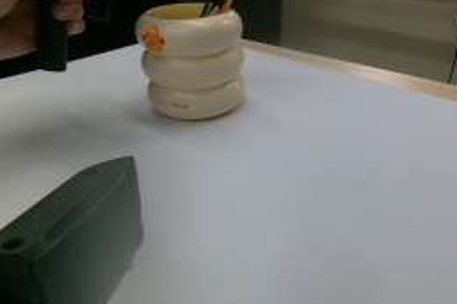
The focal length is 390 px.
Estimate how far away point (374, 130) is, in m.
0.364
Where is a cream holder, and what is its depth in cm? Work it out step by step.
Position in the image: (192, 59)
Edge pixels: (141, 63), (242, 58)
Size in pixels = sqrt((242 - 141)^2 + (63 - 58)^2) = 101 px
True size ≈ 9.7 cm
Distance = focal length * true size / size in pixels = 390 * 9.7 / 101 = 37.5 cm
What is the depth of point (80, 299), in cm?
6.6
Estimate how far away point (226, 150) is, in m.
0.338
